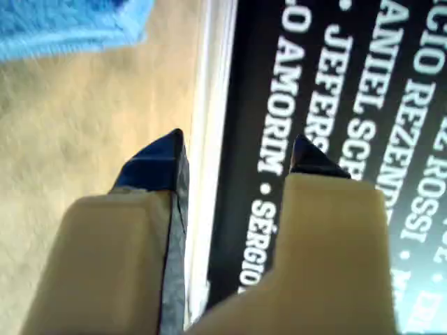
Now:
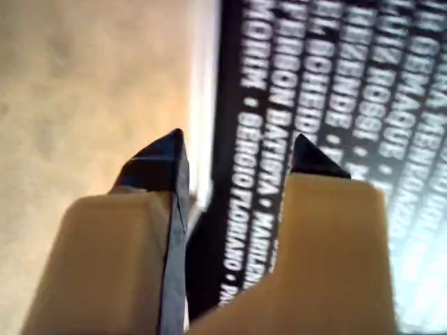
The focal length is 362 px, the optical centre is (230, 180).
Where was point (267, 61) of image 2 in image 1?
[286, 141]
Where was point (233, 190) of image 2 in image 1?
[238, 290]
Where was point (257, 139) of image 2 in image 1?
[270, 233]
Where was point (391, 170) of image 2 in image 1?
[442, 277]
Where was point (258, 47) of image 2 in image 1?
[275, 123]
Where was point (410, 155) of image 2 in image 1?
out of view
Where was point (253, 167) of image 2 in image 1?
[263, 265]
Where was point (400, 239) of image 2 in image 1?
out of view
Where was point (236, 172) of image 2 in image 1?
[242, 270]
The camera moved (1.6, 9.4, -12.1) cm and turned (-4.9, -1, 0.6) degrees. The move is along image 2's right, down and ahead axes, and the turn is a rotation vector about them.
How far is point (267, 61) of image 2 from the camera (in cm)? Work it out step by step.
Match in image 1: (286, 141)
Lens distortion: small
With the camera's turn undone = (286, 141) rotated by (4.9, 1, -0.6) degrees = (293, 109)
Disparity in y = 109 - 61 = 48 px
Pixels from centre = 109 - 180 = -71 px
Depth = (focal length × move down - pixels from centre × move ahead) / disparity = (362 × 9.4 - (-71) × (-12.1)) / 48 = (3402.8 - 859.1) / 48 = 2543.7 / 48 = 53.0 cm
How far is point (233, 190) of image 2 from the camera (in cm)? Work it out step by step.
Match in image 1: (238, 290)
Lens distortion: small
With the camera's turn undone = (238, 290) rotated by (4.9, 1, -0.6) degrees = (245, 257)
Disparity in y = 257 - 190 = 67 px
Pixels from centre = 257 - 180 = 77 px
Depth = (focal length × move down - pixels from centre × move ahead) / disparity = (362 × 9.4 - 77 × (-12.1)) / 67 = (3402.8 - (-931.7)) / 67 = 4334.5 / 67 = 64.7 cm
